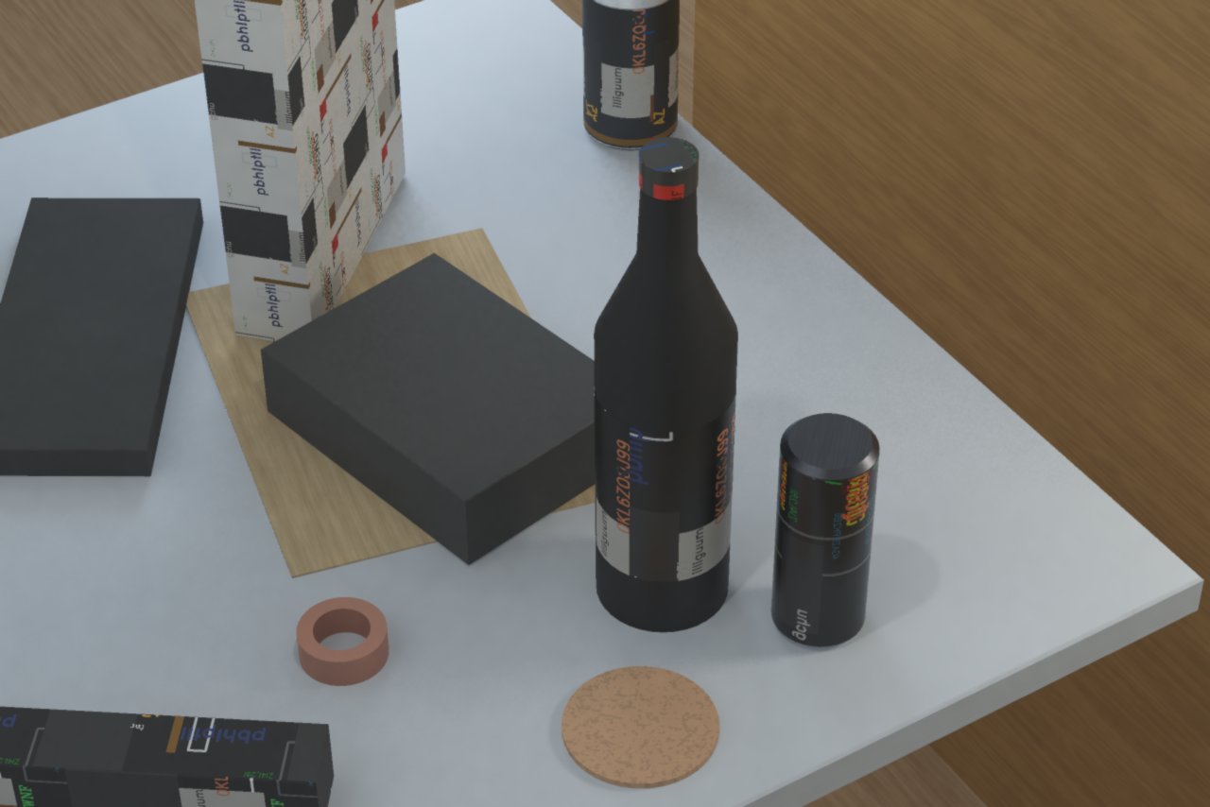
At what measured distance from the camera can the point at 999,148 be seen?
1.843 m

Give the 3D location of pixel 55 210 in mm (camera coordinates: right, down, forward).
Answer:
(-364, -128, 1744)

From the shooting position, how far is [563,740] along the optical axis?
1.414m

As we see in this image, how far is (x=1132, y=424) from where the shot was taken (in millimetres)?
1821

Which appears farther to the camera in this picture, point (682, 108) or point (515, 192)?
point (682, 108)

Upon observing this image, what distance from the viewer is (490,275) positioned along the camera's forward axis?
1722 millimetres

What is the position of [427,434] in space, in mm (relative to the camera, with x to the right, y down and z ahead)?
(-103, 18, 1527)

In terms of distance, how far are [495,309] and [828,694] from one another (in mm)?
335

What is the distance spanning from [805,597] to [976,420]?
23.0 cm

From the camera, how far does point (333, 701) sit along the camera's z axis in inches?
56.68

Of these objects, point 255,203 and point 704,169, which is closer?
point 255,203

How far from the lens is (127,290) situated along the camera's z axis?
167.9 centimetres

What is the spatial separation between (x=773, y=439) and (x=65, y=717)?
468mm

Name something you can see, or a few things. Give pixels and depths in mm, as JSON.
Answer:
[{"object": "box", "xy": [441, 404], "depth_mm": 1547}, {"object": "bottle", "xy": [665, 414], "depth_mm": 1372}]

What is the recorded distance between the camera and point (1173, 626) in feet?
6.123

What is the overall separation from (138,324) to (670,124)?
0.408 metres

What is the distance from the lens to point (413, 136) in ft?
6.051

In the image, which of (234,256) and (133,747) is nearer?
(133,747)
